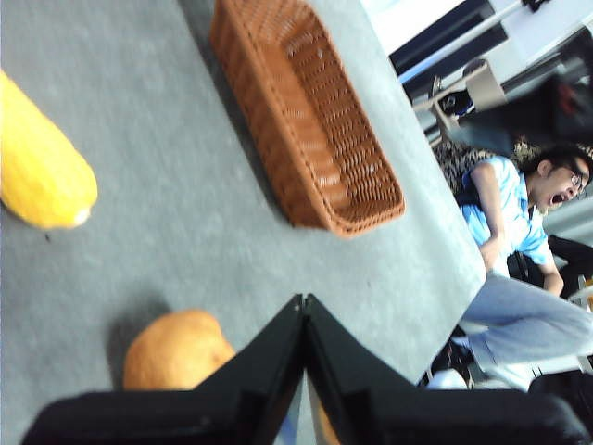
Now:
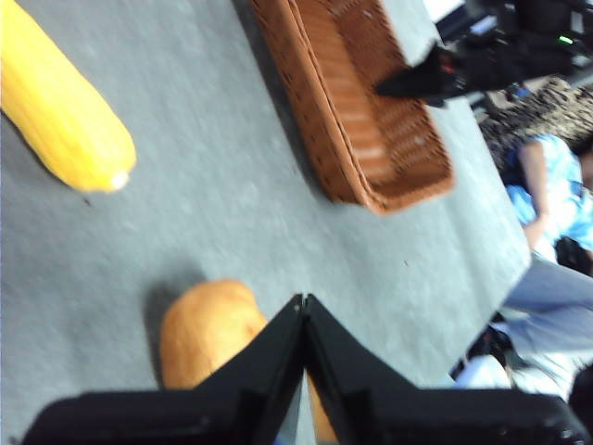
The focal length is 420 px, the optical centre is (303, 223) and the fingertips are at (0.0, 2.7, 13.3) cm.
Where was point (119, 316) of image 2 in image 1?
[80, 352]
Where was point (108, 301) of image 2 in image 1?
[70, 337]
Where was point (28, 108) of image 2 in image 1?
out of view
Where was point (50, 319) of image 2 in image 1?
[9, 357]
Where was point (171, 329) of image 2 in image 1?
[135, 361]
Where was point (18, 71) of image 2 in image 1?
out of view
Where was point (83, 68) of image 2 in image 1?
[47, 110]
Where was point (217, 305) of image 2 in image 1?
[182, 335]
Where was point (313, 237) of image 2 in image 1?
[277, 263]
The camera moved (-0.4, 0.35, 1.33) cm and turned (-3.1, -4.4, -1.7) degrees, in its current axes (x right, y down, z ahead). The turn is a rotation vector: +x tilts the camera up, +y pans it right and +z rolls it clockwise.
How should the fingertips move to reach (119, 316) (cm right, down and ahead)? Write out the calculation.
In image 1: (80, 352)
Lens distortion: small
Corrected for the turn = (80, 352) rotated by (3.1, 4.4, 1.7) degrees = (119, 317)
Shift in y = 317 - 316 = 1 px, too small to triangulate
Estimated depth ≈ 23.5 cm
Right of the camera = (x - centre x) · depth / focal length = (119 - 303) · 23.5 / 420 = -10.3 cm
Down from the camera = (y - centre y) · depth / focal length = (316 - 223) · 23.5 / 420 = 5.2 cm
From the fingertips = (right, down, depth) - fingertips = (-10.3, 5.2, 23.5) - (0.0, 2.7, 13.3) = (-10.3, 2.5, 10.2) cm
Between the fingers? no
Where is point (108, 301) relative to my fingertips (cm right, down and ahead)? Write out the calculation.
In image 1: (70, 337)
Lens distortion: small
Corrected for the turn = (70, 337) rotated by (3.1, 4.4, 1.7) degrees = (110, 303)
Shift in x = 110 - 108 = 2 px, too small to triangulate
Estimated depth ≈ 23.4 cm
Right of the camera = (x - centre x) · depth / focal length = (108 - 303) · 23.4 / 420 = -10.9 cm
Down from the camera = (y - centre y) · depth / focal length = (301 - 223) · 23.4 / 420 = 4.3 cm
From the fingertips = (right, down, depth) - fingertips = (-10.9, 4.3, 23.4) - (0.0, 2.7, 13.3) = (-10.9, 1.6, 10.1) cm
Between the fingers? no
